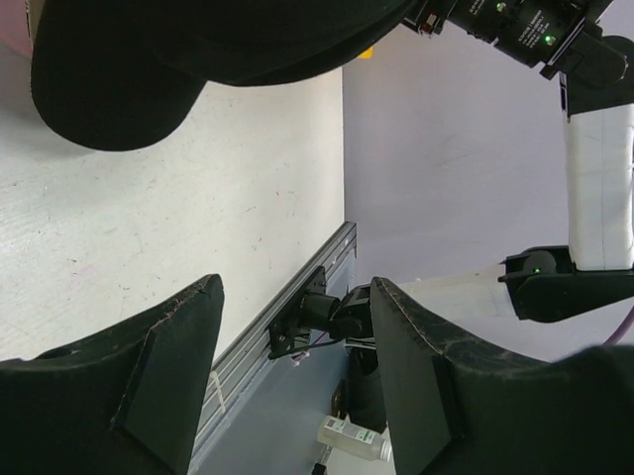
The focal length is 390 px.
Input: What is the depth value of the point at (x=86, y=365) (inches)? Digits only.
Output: 2.5
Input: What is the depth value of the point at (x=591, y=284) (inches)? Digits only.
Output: 17.0
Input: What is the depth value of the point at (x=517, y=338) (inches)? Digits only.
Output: 34.5
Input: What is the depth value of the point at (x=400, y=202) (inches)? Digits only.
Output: 33.0
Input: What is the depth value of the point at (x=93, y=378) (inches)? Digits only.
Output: 2.4
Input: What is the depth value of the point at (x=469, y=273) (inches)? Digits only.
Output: 21.1
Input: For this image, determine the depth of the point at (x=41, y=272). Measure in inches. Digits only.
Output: 10.5
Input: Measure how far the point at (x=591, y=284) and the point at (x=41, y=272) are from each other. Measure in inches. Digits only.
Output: 20.8
